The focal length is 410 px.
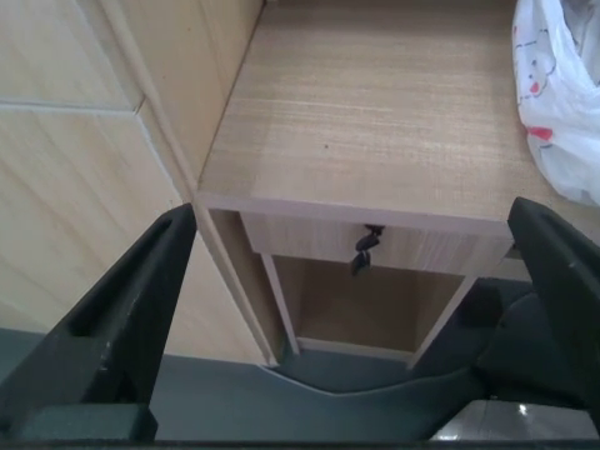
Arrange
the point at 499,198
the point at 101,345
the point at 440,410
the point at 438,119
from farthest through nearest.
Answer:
the point at 440,410
the point at 438,119
the point at 499,198
the point at 101,345

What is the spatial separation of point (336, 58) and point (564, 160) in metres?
0.255

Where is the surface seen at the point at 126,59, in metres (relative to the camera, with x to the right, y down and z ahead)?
(-0.109, -0.104, 0.257)

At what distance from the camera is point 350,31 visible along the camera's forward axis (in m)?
0.479

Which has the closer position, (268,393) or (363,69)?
(363,69)

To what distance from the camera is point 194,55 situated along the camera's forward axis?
0.335m

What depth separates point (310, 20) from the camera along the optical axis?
0.494m

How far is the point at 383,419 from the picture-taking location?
33.25 inches

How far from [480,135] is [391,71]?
0.121 m

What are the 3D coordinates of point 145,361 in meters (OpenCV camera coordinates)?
(-0.035, 0.031, 0.090)

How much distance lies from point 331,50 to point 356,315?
55.7cm

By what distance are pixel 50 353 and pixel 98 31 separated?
0.703ft

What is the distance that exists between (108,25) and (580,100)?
0.992 feet

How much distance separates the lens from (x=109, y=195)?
0.363 meters

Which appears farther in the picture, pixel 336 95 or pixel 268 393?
pixel 268 393

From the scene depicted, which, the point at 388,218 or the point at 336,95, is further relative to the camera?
the point at 336,95

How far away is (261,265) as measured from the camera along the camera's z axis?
610 mm

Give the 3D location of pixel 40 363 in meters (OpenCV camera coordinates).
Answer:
(-0.047, 0.025, 0.074)

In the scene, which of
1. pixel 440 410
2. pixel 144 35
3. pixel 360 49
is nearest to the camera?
pixel 144 35

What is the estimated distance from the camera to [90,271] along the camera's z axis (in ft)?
1.692

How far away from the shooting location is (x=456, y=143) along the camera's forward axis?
1.244ft

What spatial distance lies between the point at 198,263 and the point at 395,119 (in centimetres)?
26.5

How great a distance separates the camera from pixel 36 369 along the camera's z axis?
72 millimetres
